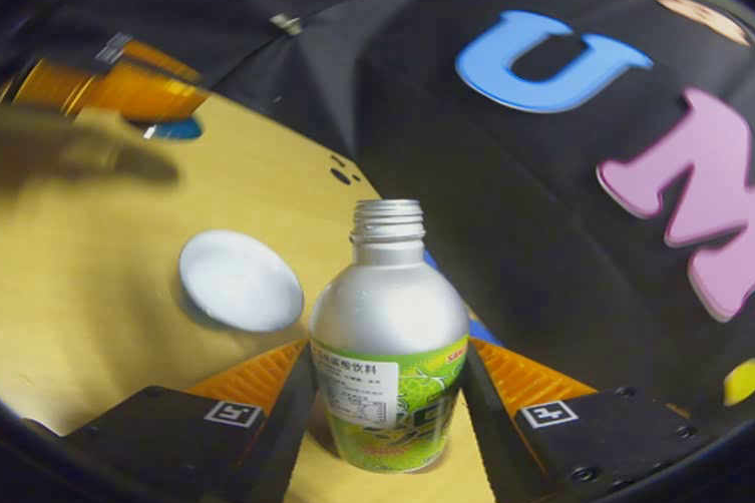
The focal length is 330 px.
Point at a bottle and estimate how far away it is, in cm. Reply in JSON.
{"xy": [388, 310], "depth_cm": 11.1}
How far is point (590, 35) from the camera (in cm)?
45.1
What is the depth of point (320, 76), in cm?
73.3
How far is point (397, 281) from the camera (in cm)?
11.7
